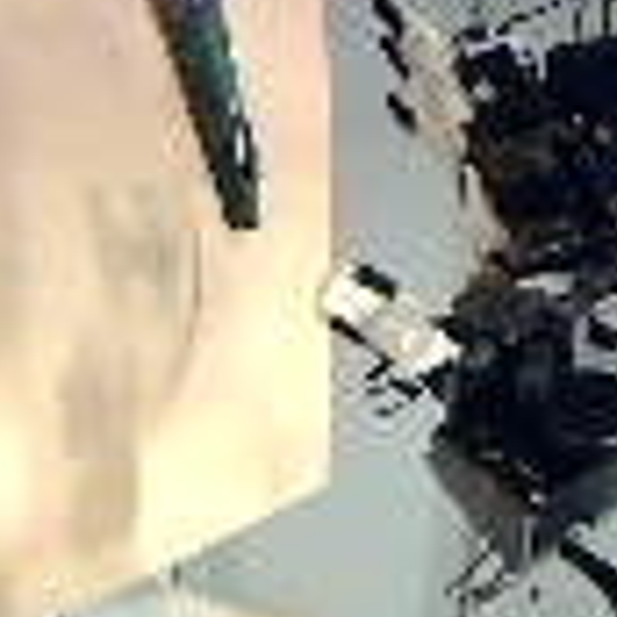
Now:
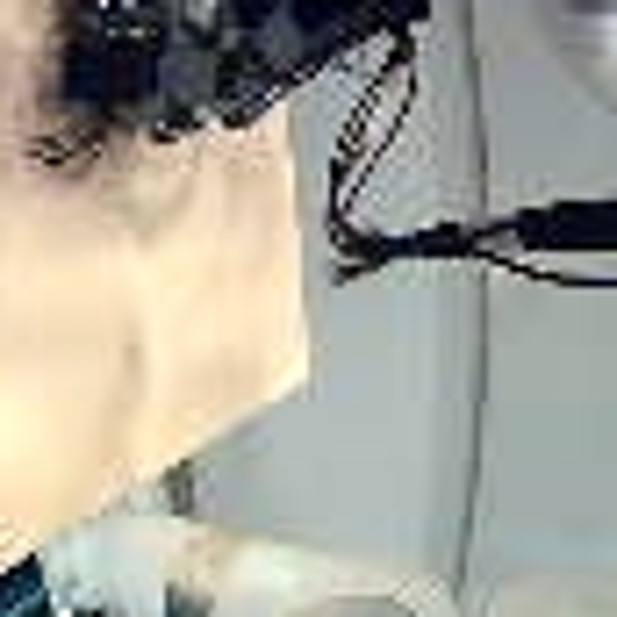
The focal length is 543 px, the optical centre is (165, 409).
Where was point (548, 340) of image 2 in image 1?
hidden
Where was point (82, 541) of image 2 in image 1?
[109, 613]
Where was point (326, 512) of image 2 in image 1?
out of view
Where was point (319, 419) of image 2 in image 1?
[317, 532]
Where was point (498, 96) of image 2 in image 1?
hidden
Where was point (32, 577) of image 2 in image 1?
out of view
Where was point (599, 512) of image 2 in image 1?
out of view
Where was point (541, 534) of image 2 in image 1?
out of view
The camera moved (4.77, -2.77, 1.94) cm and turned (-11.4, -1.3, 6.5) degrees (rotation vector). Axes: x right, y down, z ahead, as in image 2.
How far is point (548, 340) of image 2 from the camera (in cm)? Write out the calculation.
Match in image 1: hidden, so can't triangulate
Depth by eye ≈ 88.5 cm
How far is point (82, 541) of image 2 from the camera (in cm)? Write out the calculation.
Match in image 1: (109, 613)
Lens distortion: too large to triangulate
Depth by eye ≈ 46.1 cm
